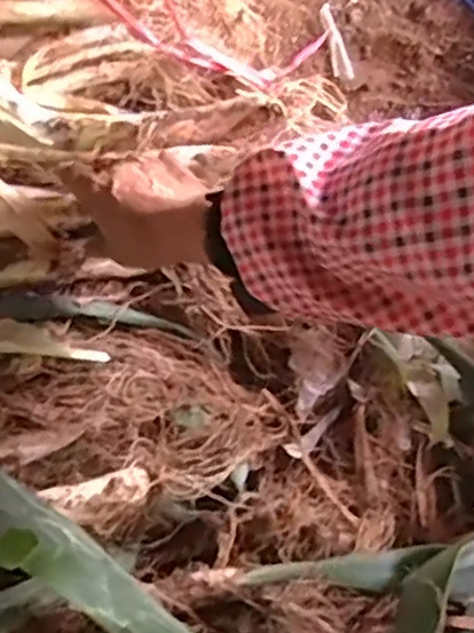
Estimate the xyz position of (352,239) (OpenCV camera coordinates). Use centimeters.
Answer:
(5.3, -3.5, 32.3)

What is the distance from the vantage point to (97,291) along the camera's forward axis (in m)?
0.586

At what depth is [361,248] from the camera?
321mm

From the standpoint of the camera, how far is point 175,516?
0.549 metres

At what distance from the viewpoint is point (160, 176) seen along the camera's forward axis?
1.631 ft

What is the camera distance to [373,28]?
0.951 m

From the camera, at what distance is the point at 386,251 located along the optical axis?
31.2 centimetres

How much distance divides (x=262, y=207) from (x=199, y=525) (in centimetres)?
26.3

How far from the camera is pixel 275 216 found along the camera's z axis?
372 mm

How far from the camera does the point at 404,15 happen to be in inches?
37.56

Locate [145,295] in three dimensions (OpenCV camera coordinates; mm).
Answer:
(-68, -19, 589)

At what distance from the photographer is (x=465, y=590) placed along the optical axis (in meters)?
0.565

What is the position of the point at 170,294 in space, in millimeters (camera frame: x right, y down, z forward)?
(-50, -20, 588)
